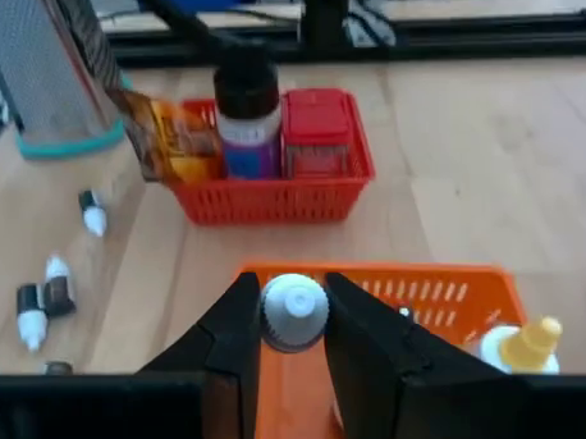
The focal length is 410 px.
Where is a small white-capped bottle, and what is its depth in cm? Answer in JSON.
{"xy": [293, 305], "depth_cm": 9.1}
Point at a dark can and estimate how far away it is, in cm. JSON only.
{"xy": [246, 118], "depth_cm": 28.2}
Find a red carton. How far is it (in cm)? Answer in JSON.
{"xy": [319, 132], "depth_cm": 28.2}
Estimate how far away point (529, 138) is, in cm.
39.2
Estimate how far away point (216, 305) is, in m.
0.084
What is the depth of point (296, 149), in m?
0.288
